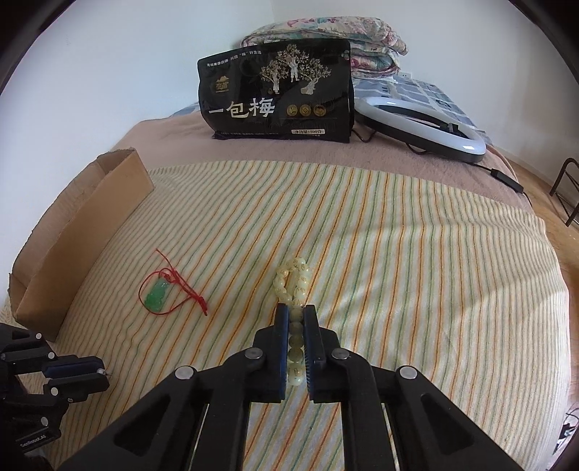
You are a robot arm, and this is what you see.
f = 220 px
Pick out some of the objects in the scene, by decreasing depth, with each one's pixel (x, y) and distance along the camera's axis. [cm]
1. black snack bag: [301, 88]; 23.5 cm
2. white ring light: [429, 144]; 23.3 cm
3. green jade pendant: [154, 301]; 15.0 cm

